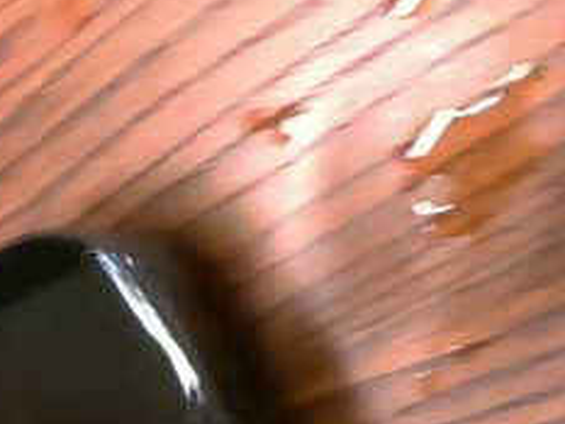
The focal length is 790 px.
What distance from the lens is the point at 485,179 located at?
0.606ft

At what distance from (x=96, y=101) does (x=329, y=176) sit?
2.52 inches

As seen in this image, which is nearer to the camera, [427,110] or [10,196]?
[427,110]

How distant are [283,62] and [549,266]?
0.081 meters

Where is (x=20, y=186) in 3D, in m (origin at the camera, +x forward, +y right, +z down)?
(0.218, -0.069, -0.007)

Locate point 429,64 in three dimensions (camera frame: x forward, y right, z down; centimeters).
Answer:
(18.4, 3.5, -3.5)

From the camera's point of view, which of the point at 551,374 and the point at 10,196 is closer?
the point at 551,374

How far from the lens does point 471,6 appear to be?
0.589 ft

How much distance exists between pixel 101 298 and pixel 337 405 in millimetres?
68

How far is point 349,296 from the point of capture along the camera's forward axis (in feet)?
0.651

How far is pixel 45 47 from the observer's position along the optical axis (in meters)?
0.210

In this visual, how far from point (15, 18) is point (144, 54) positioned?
0.037 meters

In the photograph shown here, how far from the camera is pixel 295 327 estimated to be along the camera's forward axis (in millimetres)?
203

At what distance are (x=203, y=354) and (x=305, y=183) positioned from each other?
0.159 ft

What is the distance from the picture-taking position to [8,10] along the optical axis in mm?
211

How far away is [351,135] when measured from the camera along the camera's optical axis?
192 millimetres

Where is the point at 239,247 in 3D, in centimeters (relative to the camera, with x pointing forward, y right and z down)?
(20.4, -1.0, 0.9)

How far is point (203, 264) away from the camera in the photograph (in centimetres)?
20.8

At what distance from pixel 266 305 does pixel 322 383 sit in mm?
25

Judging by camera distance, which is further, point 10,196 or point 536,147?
point 10,196

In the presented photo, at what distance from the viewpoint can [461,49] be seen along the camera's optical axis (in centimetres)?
18.2
